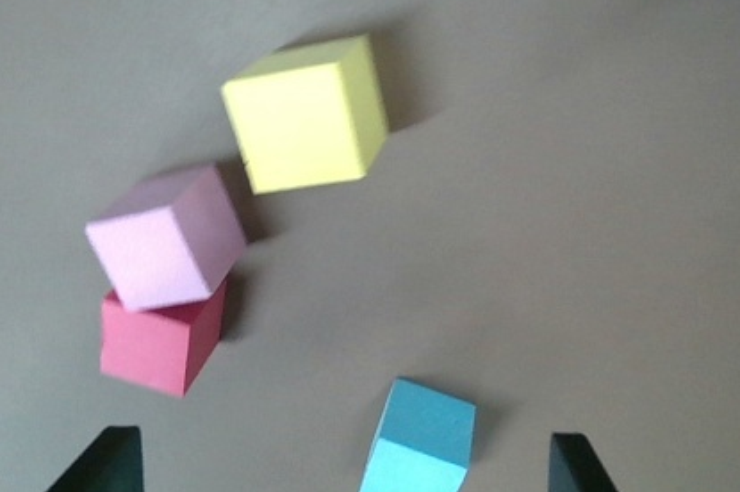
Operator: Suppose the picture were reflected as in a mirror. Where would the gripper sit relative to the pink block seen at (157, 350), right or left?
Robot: Left.
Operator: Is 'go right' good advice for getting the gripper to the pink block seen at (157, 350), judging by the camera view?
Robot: No.
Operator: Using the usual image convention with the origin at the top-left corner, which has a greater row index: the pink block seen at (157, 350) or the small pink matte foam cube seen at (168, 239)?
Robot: The pink block.
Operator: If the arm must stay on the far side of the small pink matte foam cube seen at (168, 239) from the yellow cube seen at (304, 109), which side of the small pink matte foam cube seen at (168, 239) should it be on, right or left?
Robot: Left.
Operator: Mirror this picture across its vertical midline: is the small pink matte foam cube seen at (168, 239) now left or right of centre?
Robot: Right.
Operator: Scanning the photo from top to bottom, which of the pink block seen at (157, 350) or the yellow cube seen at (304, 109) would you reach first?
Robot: The yellow cube.
